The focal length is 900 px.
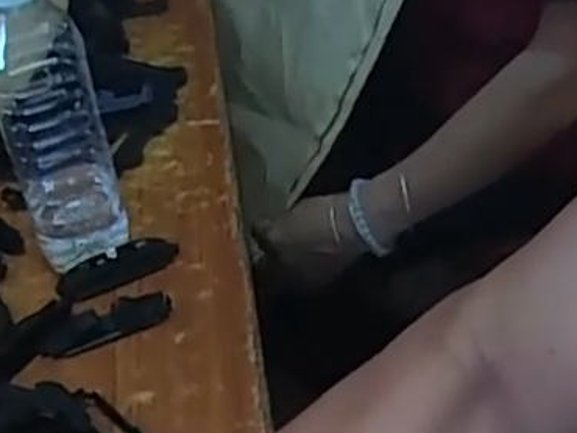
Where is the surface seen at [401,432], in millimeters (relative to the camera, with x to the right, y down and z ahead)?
(45, 86, 364)

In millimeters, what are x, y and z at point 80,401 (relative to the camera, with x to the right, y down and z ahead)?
(-120, 107, 518)

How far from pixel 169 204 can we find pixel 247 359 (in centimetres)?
15.9

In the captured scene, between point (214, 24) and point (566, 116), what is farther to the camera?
point (214, 24)

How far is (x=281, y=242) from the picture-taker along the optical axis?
0.771 m

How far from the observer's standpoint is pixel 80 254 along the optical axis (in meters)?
0.606

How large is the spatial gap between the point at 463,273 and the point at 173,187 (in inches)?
13.12

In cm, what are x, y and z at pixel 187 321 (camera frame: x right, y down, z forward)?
(-6.4, 6.7, 56.8)

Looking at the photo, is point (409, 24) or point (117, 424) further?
point (409, 24)

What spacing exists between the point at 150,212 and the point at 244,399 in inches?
7.15

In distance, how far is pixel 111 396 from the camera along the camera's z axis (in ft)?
1.731

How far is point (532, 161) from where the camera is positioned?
686mm

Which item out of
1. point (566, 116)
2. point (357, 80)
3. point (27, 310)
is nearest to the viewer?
point (27, 310)

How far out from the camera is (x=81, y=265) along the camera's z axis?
59.2cm

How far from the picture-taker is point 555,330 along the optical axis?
35.1 cm

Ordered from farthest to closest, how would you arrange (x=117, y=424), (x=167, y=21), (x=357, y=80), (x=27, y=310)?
(x=167, y=21)
(x=357, y=80)
(x=27, y=310)
(x=117, y=424)

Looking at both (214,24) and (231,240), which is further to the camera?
(214,24)

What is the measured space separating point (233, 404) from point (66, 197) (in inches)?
7.58

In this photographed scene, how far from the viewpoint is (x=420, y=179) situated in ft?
2.317

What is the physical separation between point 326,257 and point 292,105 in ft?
0.509

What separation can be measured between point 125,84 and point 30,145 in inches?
7.47

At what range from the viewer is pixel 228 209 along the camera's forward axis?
0.640 m

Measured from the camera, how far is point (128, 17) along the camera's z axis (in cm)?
87.5
